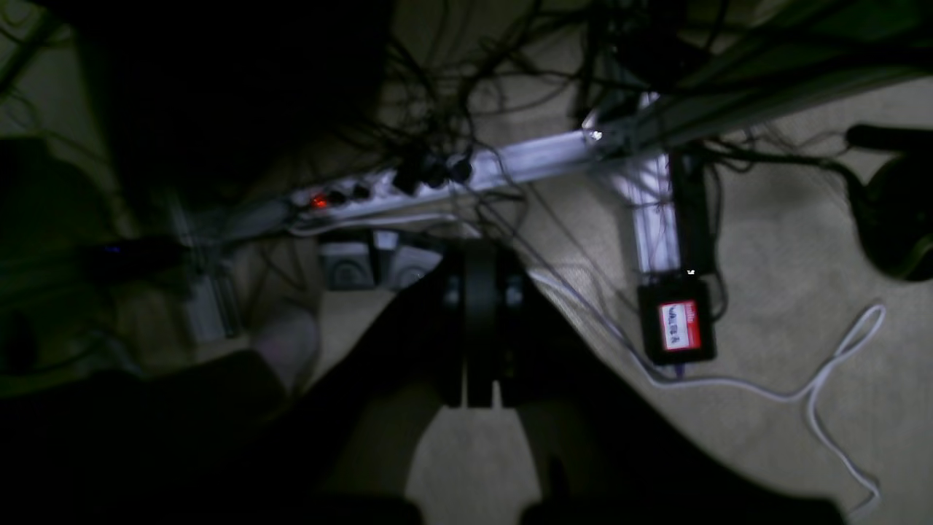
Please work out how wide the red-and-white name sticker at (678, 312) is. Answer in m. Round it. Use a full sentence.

The real width of the red-and-white name sticker at (678, 312) is roughly 0.06 m.

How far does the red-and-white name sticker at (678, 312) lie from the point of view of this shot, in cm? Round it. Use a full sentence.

From the lens, the red-and-white name sticker at (678, 312) is about 63 cm away.

